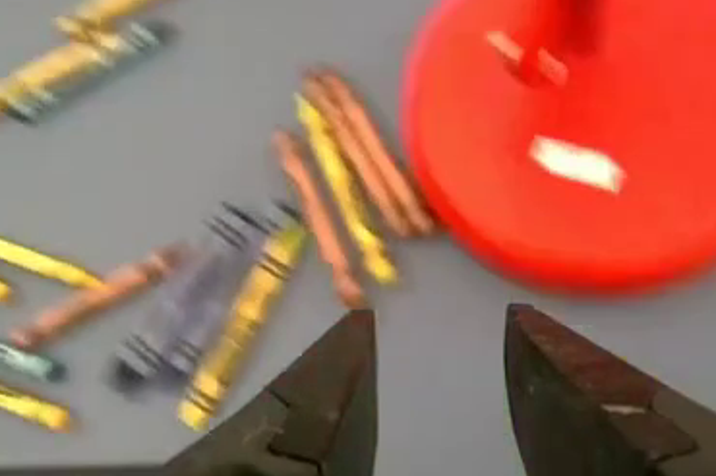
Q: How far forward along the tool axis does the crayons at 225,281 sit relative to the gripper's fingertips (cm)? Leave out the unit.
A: 14.5
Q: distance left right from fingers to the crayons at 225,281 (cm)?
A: left by 7.4
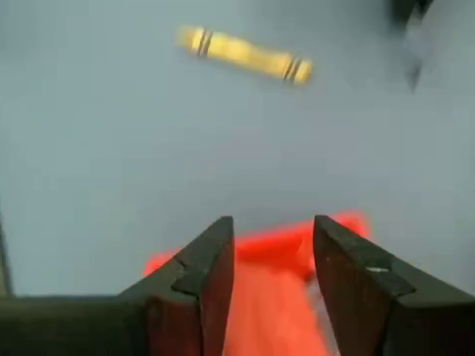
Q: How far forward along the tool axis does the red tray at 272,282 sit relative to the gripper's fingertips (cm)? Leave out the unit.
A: 7.8
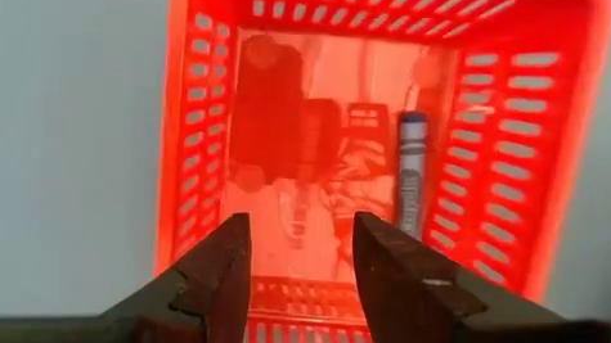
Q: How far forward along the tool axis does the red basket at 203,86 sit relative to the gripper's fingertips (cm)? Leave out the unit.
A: 3.4
